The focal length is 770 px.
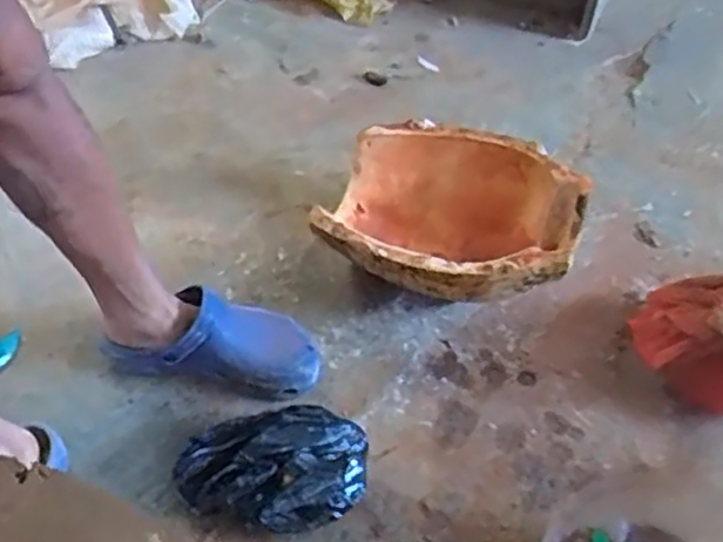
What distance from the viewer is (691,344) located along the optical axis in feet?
2.926

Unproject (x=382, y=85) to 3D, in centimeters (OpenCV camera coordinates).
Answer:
(3.7, -33.3, 138.2)

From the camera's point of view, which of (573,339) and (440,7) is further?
(440,7)

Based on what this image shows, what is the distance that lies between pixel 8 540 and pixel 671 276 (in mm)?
966

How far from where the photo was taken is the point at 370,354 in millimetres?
987

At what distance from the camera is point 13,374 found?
3.105ft

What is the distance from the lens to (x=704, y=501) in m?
0.833

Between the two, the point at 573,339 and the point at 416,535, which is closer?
the point at 416,535

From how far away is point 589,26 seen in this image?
4.946 ft

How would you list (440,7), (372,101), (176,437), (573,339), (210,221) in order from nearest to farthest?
1. (176,437)
2. (573,339)
3. (210,221)
4. (372,101)
5. (440,7)

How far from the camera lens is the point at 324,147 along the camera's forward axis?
1285mm

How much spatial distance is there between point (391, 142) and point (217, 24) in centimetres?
53.0

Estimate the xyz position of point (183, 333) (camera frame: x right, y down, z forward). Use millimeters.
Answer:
(-207, 73, 903)

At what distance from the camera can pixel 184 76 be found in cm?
144.0

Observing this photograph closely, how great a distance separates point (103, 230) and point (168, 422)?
0.268m

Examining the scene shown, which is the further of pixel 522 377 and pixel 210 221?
pixel 210 221

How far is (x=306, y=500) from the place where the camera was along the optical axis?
810 millimetres

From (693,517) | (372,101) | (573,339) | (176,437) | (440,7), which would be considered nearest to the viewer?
(693,517)

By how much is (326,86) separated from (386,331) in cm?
54.6

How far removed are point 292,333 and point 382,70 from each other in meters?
0.641

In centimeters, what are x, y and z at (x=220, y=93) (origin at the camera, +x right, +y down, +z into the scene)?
(-25.3, -31.8, 138.4)

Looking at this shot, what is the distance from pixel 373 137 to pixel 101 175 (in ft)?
1.498

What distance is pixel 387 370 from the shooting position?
3.196 ft
